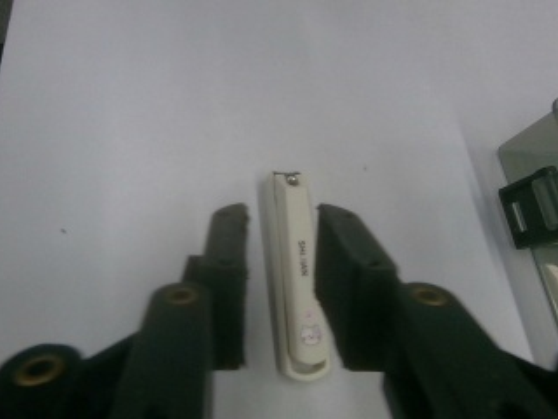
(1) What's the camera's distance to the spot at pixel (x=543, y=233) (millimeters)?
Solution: 154 mm.
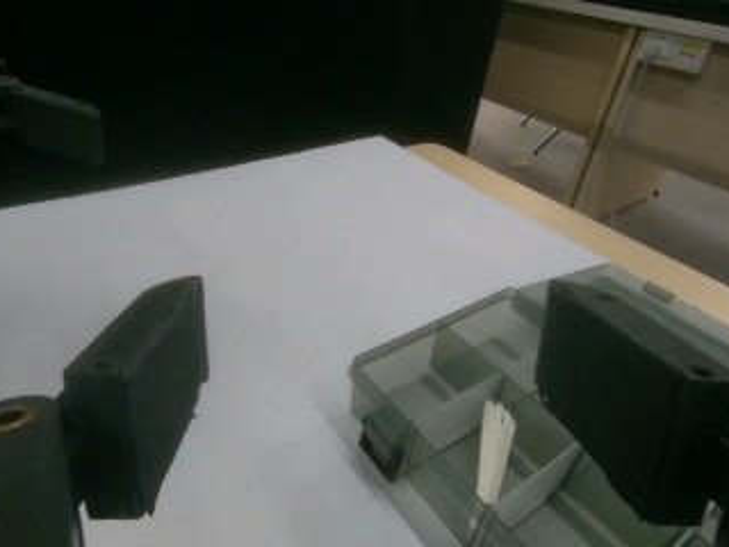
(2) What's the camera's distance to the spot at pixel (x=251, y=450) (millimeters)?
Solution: 256 mm.
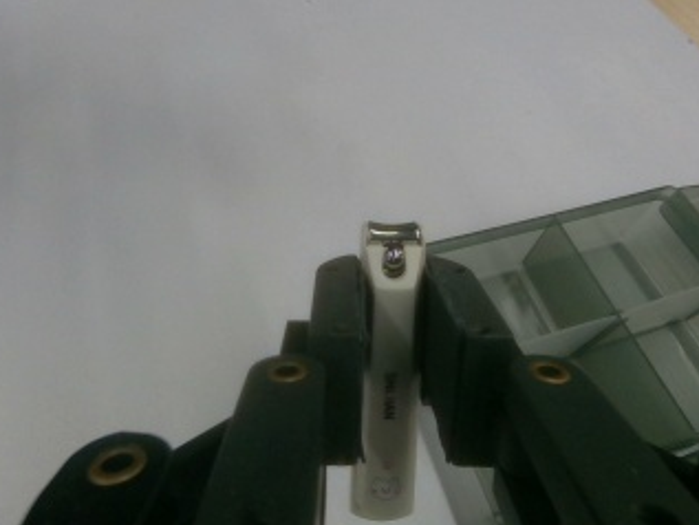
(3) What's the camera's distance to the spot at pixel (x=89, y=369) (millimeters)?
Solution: 191 mm.
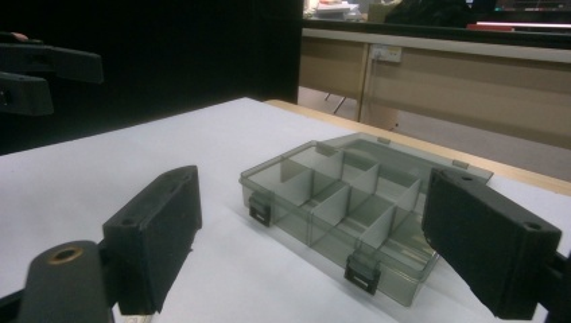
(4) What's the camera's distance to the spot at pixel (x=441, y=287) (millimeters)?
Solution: 245 mm.
